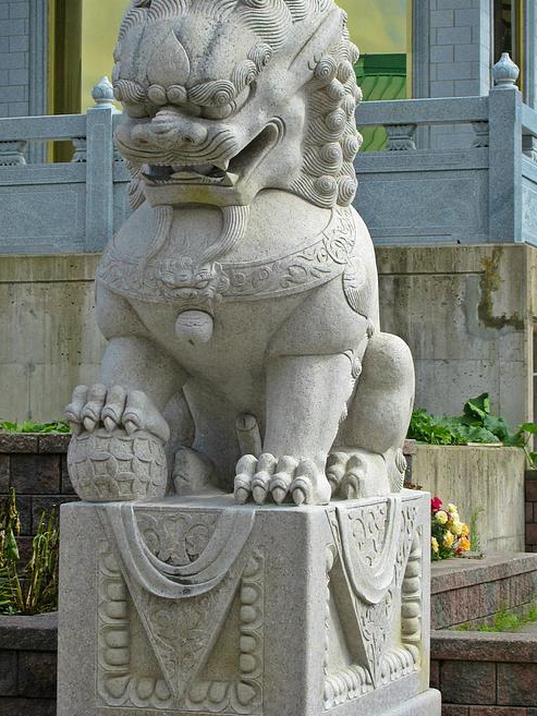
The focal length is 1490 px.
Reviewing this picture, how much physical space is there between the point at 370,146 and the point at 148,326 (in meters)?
13.3

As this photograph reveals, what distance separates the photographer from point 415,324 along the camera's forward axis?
38.1 ft

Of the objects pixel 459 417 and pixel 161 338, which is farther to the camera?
pixel 459 417

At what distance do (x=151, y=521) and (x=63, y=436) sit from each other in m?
3.12

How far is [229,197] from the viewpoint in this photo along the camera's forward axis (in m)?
4.79

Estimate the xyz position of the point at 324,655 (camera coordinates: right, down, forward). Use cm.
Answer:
(17, 92, 462)

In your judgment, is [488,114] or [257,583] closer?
[257,583]

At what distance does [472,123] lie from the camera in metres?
12.0

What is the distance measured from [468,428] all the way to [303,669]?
6969 millimetres

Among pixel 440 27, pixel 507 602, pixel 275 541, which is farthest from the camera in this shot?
pixel 440 27

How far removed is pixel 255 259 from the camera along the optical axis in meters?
4.78

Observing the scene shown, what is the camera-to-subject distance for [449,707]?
5727 mm

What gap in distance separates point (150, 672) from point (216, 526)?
1.71 ft

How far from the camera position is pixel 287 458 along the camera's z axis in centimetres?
471

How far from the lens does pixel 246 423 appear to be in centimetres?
519

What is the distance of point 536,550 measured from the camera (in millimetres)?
11802

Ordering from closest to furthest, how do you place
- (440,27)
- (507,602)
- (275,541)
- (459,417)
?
(275,541) < (507,602) < (459,417) < (440,27)

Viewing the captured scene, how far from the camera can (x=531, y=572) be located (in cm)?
831

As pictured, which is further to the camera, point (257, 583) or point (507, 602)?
point (507, 602)

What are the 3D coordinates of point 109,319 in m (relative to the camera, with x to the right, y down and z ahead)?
(-0.54, -0.13, 5.03)

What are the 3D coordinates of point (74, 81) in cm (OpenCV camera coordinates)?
(-251, -358, 1920)

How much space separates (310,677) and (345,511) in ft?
1.89

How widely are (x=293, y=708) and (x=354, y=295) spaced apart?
1360 mm
